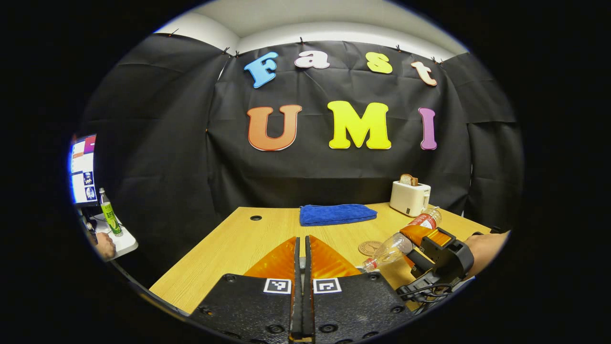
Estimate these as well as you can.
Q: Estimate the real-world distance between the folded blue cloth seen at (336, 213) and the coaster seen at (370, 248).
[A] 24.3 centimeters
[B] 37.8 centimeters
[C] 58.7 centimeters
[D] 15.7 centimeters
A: [A]
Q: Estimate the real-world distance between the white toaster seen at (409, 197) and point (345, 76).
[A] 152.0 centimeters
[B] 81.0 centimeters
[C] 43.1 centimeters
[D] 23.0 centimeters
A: [B]
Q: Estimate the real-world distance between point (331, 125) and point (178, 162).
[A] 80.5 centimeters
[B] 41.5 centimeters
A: [A]
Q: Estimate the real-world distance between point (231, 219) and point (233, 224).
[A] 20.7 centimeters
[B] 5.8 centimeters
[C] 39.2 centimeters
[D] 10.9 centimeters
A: [B]
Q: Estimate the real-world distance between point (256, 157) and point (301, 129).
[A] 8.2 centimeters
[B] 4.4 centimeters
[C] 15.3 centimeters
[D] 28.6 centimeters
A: [D]
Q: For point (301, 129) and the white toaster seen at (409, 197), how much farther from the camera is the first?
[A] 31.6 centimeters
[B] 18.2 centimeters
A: [B]
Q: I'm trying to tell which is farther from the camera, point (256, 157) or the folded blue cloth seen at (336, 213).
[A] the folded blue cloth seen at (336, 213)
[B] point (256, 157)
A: [B]
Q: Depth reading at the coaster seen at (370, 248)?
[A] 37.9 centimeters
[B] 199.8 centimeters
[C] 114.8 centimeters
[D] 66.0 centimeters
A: [A]
